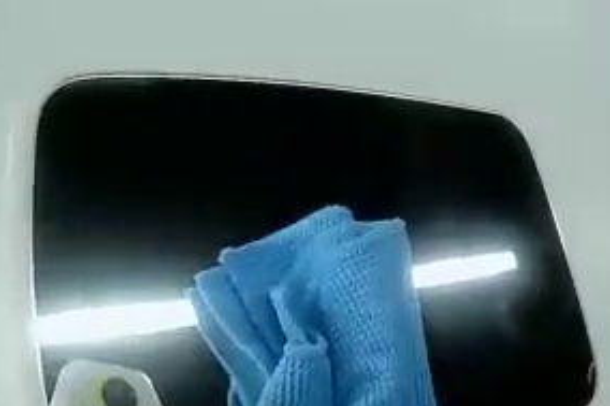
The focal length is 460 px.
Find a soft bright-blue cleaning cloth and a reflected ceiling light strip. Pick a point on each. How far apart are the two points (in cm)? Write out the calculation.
Soft bright-blue cleaning cloth: pixel (310, 312), depth ≈ 12.1 cm
Reflected ceiling light strip: pixel (89, 325), depth ≈ 11.3 cm
Offset in the image plane ≈ 6.3 cm
Depth offset = 12.1 - 11.3 = 0.8 cm
Total distance = √(offset in the image plane² + depth offset²) = √(6.3² + 0.8²) = 6.4 cm
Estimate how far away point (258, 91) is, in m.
0.163
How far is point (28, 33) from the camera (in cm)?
12.5
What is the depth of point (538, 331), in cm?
19.7
